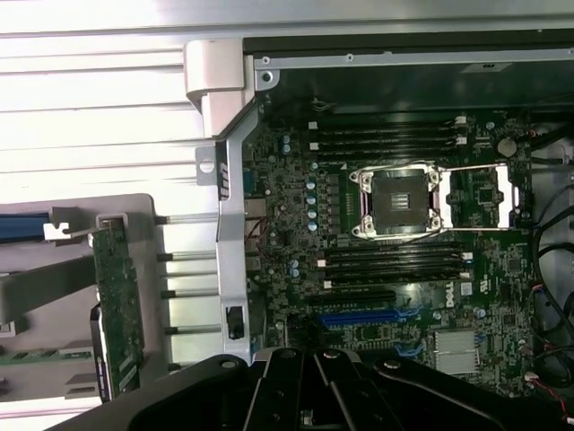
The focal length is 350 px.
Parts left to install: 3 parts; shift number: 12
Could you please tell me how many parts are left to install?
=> 3 parts
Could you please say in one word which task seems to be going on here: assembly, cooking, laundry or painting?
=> Assembly
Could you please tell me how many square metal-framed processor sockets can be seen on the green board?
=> One socket
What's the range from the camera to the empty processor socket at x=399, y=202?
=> Approximately 361 millimeters.
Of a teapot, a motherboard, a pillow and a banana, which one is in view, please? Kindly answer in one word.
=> Motherboard
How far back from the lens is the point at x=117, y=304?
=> Approximately 316 millimeters.
